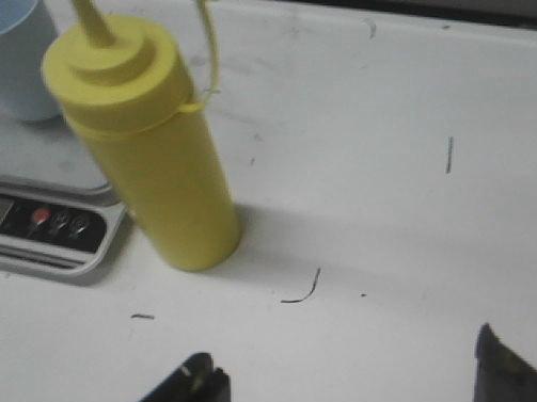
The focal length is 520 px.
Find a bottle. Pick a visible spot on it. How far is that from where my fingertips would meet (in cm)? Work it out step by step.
Where the fingertips would meet: pixel (351, 387), depth ≈ 11.7 cm
Bottle: pixel (155, 149), depth ≈ 25.7 cm
Ahead = object depth - fingertip depth = 25.7 - 11.7 = 14.0 cm
Right of the fingertips ≈ -9.2 cm
Down from the fingertips ≈ -7.8 cm
Distance = √(ahead² + right² + down²) = √(14.0² + (-9.2)² + (-7.8)²) = 18.5 cm
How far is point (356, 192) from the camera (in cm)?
40.7
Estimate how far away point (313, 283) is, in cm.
36.9
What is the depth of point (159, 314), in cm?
35.7
